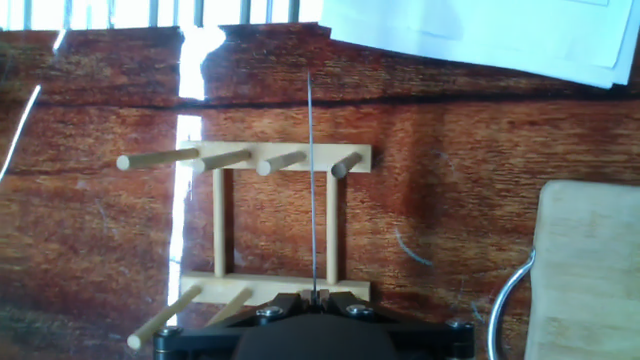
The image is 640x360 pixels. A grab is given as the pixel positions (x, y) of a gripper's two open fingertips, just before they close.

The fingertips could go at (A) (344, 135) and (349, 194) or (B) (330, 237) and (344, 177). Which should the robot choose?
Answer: A

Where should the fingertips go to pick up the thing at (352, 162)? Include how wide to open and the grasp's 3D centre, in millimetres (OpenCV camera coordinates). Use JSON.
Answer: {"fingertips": [[328, 154], [367, 174]], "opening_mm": 31, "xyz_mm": [17, -8, 314]}

